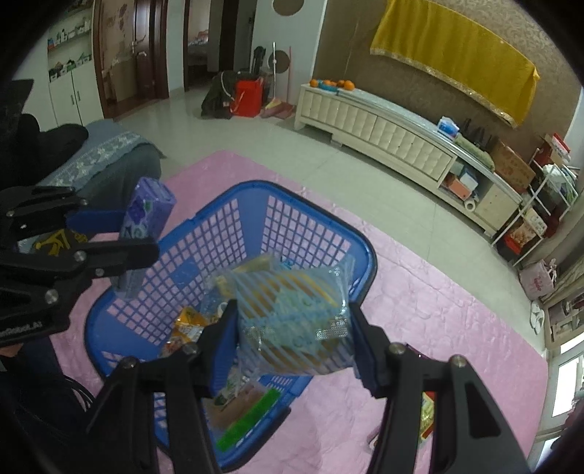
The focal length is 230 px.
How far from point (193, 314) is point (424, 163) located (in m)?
1.416

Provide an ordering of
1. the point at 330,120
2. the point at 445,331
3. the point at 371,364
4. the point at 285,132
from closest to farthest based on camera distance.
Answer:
the point at 371,364
the point at 445,331
the point at 330,120
the point at 285,132

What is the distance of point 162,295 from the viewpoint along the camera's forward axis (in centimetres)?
19.8

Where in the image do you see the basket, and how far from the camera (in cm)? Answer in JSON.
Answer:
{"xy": [277, 225], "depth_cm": 26.0}

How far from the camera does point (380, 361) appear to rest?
0.067 metres

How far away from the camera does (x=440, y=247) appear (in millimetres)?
989

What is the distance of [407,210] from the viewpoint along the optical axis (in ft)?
3.625

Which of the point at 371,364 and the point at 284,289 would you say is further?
the point at 284,289

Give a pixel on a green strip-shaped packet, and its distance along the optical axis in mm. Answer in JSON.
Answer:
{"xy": [248, 419], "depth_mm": 116}

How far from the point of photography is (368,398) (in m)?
0.222

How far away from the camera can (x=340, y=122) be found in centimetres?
124.8

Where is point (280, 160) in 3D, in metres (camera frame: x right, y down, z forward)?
(-0.076, -0.506, 1.207)

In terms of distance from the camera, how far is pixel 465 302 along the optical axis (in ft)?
1.046

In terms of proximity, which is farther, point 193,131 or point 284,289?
point 193,131

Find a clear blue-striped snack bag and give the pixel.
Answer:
[292,309]

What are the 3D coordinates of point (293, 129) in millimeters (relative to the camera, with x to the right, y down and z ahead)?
(-1, -875, 1466)

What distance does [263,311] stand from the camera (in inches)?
3.85

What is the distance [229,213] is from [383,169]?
1.341m

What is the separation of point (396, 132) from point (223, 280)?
4.332 ft

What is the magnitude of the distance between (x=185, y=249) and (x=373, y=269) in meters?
0.180
